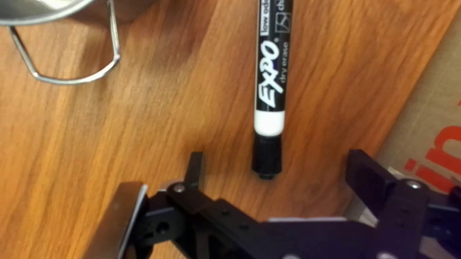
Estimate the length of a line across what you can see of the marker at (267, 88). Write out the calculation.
Actual span ≈ 1.6 cm
Edges: (255, 88), (285, 90)
Span in pixels = √((285 - 255)² + (90 - 88)²) = 30 px
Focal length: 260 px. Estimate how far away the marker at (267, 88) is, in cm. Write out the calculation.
Distance from the camera = focal length · actual span / span in pixels = 260 · 1.6 / 30 = 13.9 cm
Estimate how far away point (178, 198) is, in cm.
10.7
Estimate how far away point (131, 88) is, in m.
0.151
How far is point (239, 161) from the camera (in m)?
0.166
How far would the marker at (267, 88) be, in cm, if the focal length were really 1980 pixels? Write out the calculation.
Distance from the camera = focal length · actual span / span in pixels = 1980 · 1.6 / 30 = 105.6 cm
